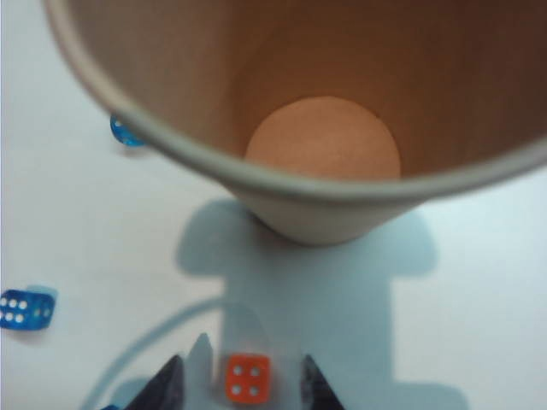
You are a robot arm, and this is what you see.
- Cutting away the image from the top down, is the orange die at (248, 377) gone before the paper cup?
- no
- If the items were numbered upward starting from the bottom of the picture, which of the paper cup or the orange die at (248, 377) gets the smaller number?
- the orange die
